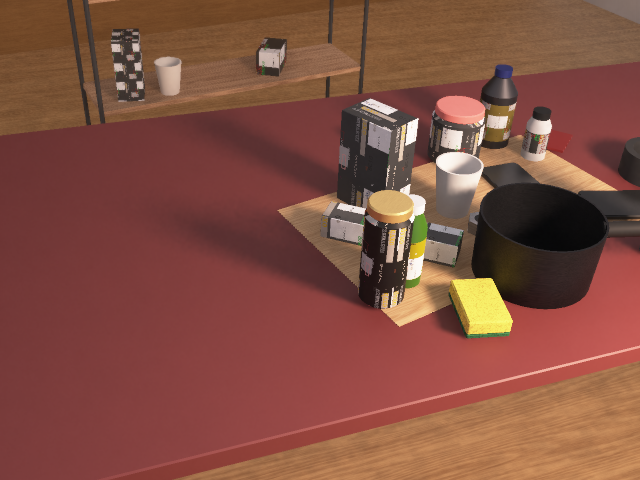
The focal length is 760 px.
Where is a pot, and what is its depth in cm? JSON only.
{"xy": [543, 229], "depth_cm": 112.0}
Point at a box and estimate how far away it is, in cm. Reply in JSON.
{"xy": [374, 151], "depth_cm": 111.0}
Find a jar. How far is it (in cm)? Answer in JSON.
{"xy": [456, 127], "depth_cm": 125.2}
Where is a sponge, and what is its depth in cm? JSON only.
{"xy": [479, 308], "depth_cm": 96.1}
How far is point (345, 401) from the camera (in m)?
0.862
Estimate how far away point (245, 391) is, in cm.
86.9
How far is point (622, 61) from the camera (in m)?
4.014
